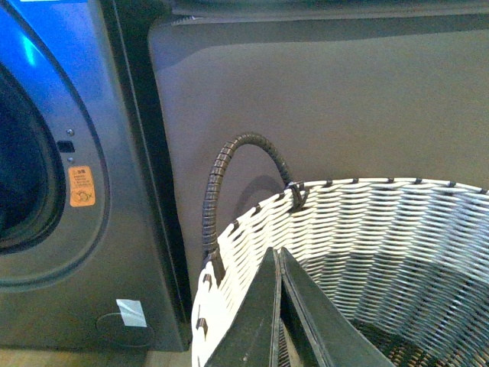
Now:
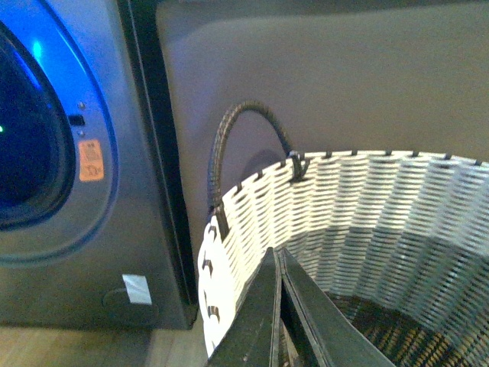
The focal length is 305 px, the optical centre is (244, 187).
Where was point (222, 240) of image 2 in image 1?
[218, 284]
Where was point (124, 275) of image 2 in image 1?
[118, 300]
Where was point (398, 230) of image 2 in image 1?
[400, 256]
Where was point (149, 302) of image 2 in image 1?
[144, 326]
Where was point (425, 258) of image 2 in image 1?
[428, 284]
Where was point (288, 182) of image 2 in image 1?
[287, 212]
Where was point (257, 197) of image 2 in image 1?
[254, 232]
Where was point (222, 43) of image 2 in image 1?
[217, 68]
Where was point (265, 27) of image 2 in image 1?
[261, 52]
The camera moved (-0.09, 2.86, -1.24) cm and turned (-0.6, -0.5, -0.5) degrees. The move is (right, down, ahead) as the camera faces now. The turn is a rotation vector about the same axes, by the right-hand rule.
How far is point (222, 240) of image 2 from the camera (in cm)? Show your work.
Same point in image 1: (218, 284)
Lens distortion: small
Without the rotation = (218, 284) rotated by (0.6, 0.5, 0.5) degrees = (220, 280)
Shift in y = 280 - 240 = 40 px
Pixels from centre = 280 - 187 = 93 px
Depth = (focal length × move down - pixels from centre × move ahead) / shift = (305 × 2.86 - 93 × (-1.24)) / 40 = (872.3 - (-115.32)) / 40 = 987.62 / 40 = 24.7 cm
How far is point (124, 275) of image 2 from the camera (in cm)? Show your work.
Same point in image 1: (118, 300)
Lens distortion: small
Without the rotation = (118, 300) rotated by (0.6, 0.5, 0.5) degrees = (121, 295)
Shift in y = 295 - 275 = 20 px
Pixels from centre = 295 - 187 = 108 px
Depth = (focal length × move down - pixels from centre × move ahead) / shift = (305 × 2.86 - 108 × (-1.24)) / 20 = (872.3 - (-133.92)) / 20 = 1006.22 / 20 = 50.3 cm
